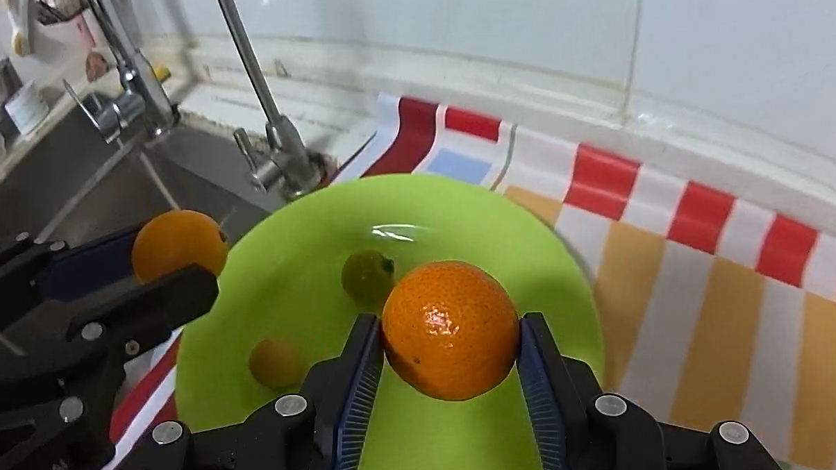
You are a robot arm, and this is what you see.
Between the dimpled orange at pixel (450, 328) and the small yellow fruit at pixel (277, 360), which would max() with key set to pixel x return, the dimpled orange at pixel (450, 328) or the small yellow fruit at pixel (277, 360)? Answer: the dimpled orange
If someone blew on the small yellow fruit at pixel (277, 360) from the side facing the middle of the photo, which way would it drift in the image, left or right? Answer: left
